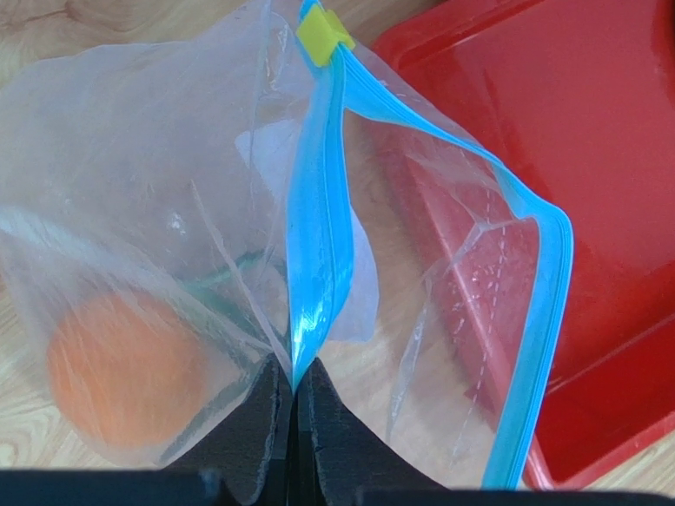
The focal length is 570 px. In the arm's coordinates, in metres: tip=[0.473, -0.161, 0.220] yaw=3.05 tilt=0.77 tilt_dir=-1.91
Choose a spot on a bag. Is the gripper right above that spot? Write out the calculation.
Bag: pixel (156, 174)
Where the gripper would land: (220, 285)
Offset right in the image ≈ -0.036 m
Offset up in the image ≈ 0.065 m
Image right, in the arm's axes = (cos(yaw), sin(yaw)) = (cos(3.05), sin(3.05)) = (-0.996, 0.091)
Image up, in the arm's axes = (-sin(yaw), cos(yaw)) = (-0.091, -0.996)
Move = offset right × image right + offset up × image up = -0.036 × (-0.996, 0.091) + 0.065 × (-0.091, -0.996) = (0.030, -0.068) m
Goal = tip + move = (0.473, -0.161) + (0.030, -0.068) = (0.503, -0.229) m
Distance to move = √(0.030² + (-0.068)²) = 0.074 m
Lined up (within 0.02 m)? 0.074 ≥ 0.02, so no
